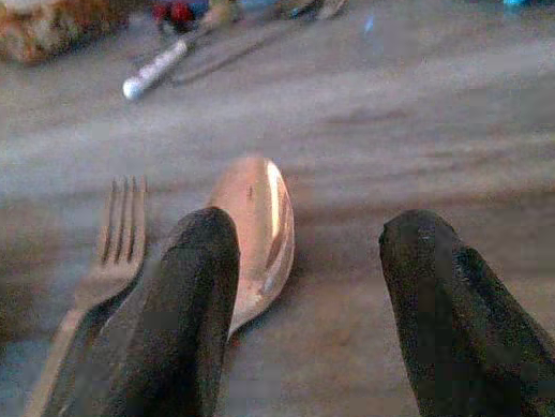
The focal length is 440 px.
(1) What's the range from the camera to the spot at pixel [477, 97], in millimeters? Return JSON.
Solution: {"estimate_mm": 209}
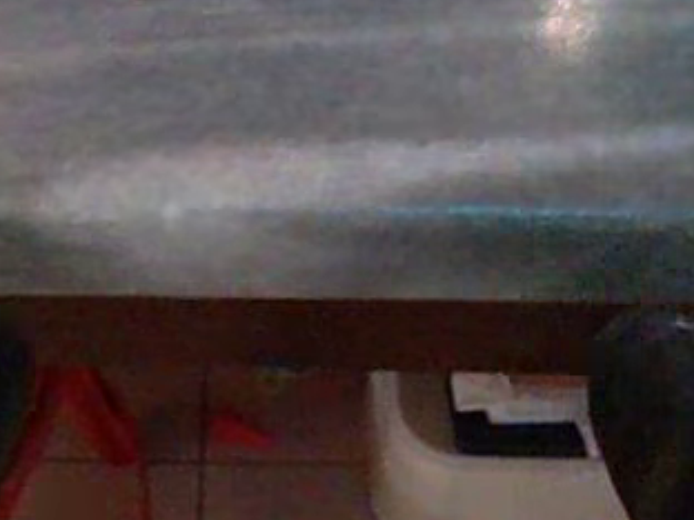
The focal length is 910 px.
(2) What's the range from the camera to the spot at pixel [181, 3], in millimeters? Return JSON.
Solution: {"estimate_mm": 121}
